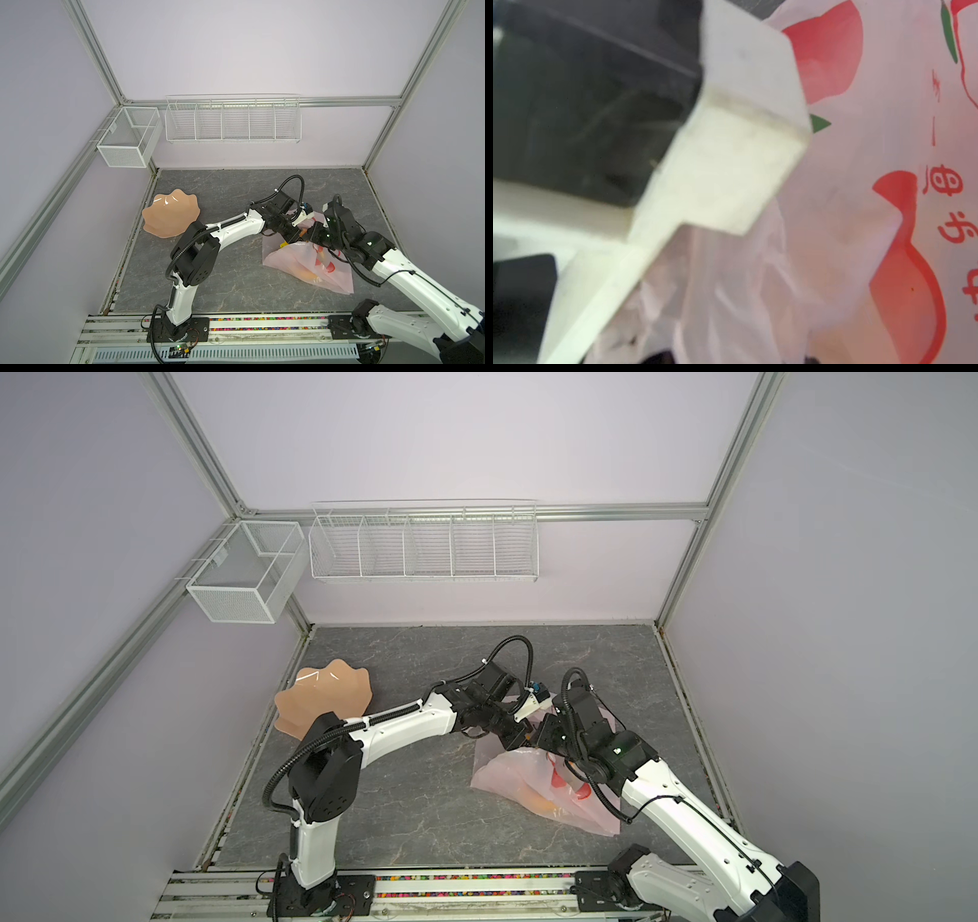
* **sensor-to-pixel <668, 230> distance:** 2.6 inches
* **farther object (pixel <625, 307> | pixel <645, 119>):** pixel <625, 307>
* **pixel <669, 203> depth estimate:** 2.4 inches
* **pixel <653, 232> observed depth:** 2.6 inches
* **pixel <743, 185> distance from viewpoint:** 2.4 inches
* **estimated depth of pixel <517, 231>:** 2.3 inches
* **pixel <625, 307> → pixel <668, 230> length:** 1.1 inches
